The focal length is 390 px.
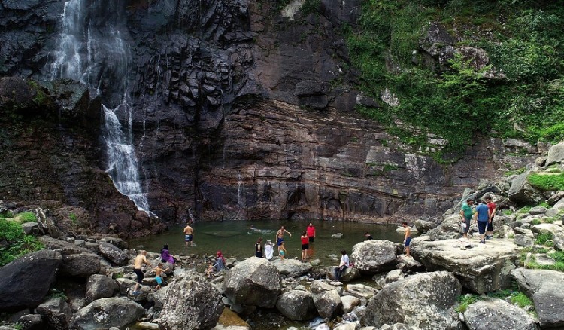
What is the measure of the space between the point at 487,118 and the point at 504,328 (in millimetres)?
25049

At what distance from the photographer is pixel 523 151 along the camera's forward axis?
2762cm

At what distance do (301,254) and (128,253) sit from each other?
27.0ft

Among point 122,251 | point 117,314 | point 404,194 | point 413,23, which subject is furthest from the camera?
point 413,23

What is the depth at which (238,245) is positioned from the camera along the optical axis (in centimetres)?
2117

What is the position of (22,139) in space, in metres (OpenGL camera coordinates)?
(-16.71, 1.67, -25.03)

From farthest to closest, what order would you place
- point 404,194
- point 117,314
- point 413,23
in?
point 413,23 → point 404,194 → point 117,314

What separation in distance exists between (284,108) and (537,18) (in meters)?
21.1

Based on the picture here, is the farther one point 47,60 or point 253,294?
point 47,60

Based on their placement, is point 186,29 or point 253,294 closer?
point 253,294

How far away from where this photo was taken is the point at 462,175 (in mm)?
28859

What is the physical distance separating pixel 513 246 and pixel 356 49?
2908 centimetres

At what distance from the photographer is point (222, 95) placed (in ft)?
113

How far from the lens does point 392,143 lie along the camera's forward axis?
3175cm

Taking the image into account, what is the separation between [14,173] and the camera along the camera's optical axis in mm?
23875

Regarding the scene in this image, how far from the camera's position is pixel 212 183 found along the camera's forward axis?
33656 mm

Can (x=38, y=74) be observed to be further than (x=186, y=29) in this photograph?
No

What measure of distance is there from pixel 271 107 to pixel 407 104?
11498 mm

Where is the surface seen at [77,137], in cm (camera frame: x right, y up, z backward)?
(-1426, 191, -2702)

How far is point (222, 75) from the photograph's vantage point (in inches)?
1364

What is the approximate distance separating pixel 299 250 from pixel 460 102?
19.8 m

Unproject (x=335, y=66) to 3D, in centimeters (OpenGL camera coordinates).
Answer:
(496, 917, -3628)

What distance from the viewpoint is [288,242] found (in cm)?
2200
